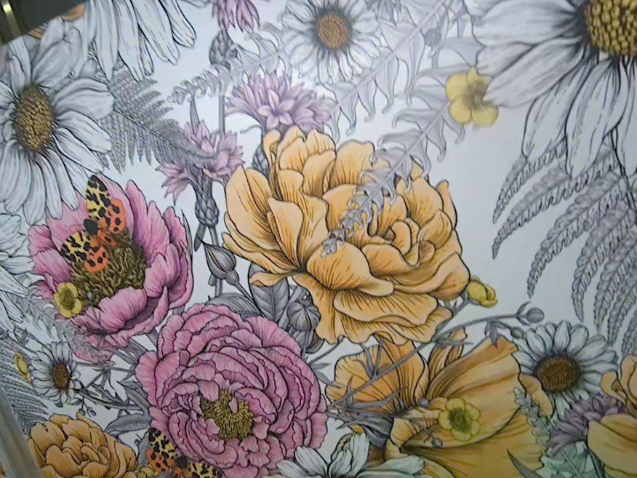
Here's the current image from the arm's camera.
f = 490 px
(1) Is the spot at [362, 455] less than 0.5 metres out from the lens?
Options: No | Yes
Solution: No
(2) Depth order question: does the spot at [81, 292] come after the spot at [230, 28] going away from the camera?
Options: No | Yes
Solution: Yes
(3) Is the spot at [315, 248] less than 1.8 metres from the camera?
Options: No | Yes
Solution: Yes
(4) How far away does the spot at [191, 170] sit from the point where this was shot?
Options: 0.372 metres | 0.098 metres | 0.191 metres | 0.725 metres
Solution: 0.725 metres
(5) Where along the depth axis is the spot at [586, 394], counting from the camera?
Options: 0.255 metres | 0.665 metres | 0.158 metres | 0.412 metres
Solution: 0.665 metres
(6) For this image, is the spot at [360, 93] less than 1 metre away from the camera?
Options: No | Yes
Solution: Yes
